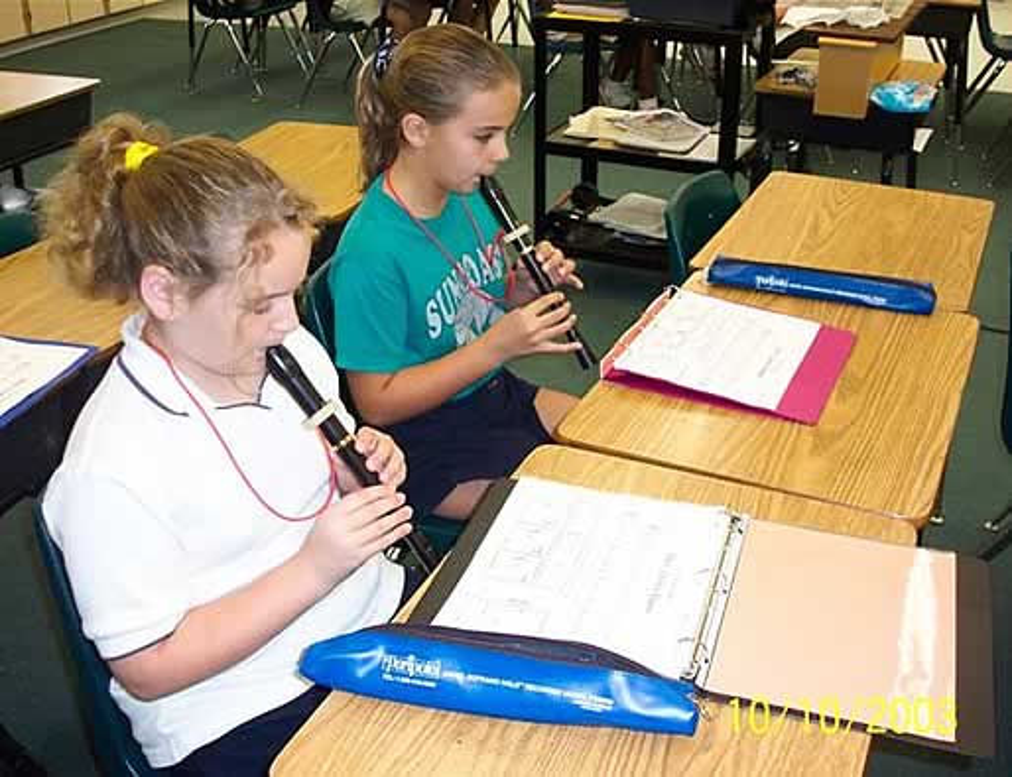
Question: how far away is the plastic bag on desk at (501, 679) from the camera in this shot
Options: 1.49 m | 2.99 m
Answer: 1.49 m

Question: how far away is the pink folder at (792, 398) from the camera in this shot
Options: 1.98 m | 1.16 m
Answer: 1.98 m

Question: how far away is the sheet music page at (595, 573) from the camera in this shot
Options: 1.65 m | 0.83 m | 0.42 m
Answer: 1.65 m

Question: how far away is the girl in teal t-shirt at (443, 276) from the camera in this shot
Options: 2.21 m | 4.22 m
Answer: 2.21 m

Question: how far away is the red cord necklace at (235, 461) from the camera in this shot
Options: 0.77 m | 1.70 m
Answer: 1.70 m

